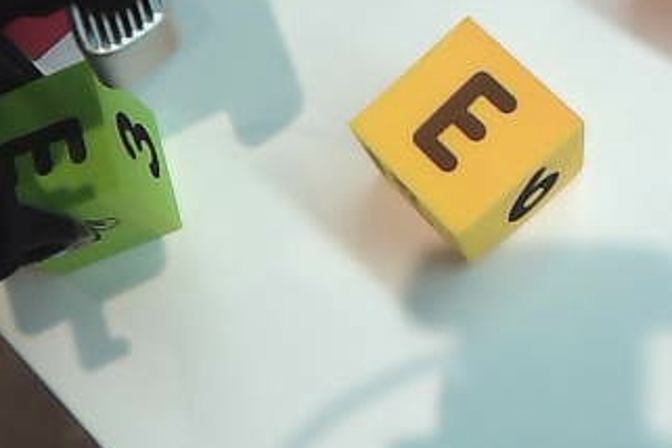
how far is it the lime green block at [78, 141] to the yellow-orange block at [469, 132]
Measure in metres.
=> 0.127
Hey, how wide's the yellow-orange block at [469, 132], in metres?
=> 0.051
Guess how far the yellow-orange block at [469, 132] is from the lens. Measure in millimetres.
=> 280
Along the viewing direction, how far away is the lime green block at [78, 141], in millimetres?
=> 309
